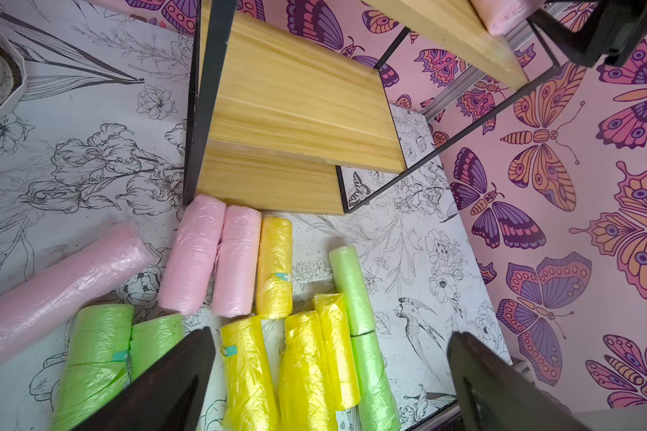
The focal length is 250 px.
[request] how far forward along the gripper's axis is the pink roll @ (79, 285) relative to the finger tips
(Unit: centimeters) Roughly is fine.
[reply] Roughly 13cm.
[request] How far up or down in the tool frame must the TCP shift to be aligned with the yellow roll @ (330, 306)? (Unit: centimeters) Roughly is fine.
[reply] Down: 22cm.
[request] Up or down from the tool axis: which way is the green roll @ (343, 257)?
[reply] Down.
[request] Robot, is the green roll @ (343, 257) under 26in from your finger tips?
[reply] Yes.
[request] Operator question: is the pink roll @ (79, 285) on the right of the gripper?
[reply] No.
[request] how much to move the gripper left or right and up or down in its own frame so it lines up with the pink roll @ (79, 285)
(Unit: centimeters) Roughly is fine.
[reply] Left: 26cm and down: 10cm.
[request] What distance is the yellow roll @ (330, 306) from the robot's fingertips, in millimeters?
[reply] Roughly 307mm.
